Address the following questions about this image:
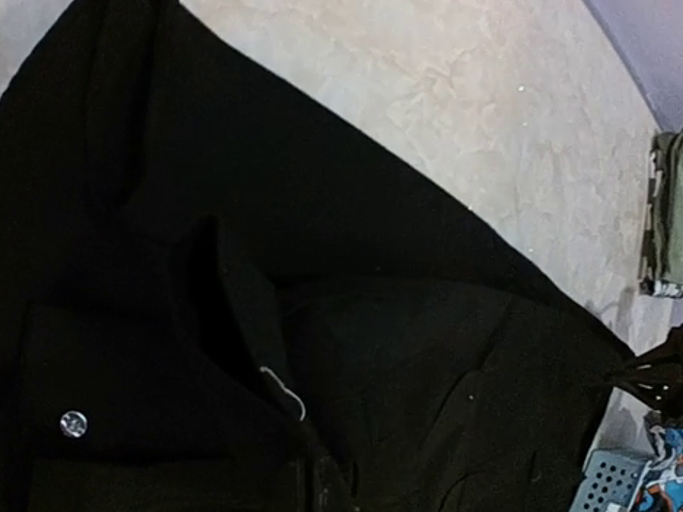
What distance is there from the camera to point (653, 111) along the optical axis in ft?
2.013

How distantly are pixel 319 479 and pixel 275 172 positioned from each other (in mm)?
170

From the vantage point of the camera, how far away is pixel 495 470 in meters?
0.386

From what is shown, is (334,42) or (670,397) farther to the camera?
(670,397)

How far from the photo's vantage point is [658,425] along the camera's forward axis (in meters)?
0.556

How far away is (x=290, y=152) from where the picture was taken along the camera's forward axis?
0.236 meters

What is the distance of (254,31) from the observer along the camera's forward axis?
224 mm

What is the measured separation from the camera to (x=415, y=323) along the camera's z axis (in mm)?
298

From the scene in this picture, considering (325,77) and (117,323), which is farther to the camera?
(325,77)

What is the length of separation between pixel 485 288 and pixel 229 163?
0.211 m

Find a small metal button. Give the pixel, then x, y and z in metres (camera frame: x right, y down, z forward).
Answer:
(72, 424), at (-0.109, 0.071, 0.176)

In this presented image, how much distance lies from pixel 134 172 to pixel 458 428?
27.8 centimetres

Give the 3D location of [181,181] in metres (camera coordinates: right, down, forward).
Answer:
(-0.066, -0.031, 0.196)

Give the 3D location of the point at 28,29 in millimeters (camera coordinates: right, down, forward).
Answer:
(-128, -92, 160)

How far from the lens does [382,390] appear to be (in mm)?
288

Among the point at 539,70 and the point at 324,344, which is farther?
the point at 539,70

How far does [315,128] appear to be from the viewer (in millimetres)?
244

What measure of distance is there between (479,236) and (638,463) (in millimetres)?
433
